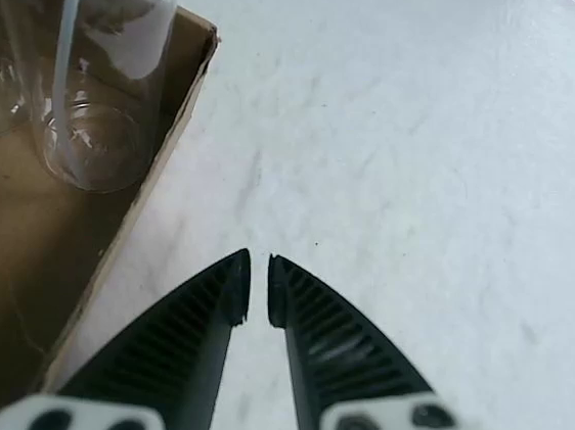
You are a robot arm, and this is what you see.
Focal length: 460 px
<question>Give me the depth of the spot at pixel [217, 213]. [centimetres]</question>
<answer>19.5 centimetres.</answer>
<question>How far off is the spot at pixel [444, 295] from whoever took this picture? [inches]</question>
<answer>8.6 inches.</answer>
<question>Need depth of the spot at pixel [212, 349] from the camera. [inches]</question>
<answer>4.0 inches.</answer>
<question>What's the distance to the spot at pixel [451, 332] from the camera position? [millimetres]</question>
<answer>210 millimetres.</answer>
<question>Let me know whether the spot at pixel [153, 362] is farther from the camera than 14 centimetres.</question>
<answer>No.</answer>
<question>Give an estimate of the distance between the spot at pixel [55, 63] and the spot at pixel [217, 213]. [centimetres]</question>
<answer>9.1 centimetres.</answer>
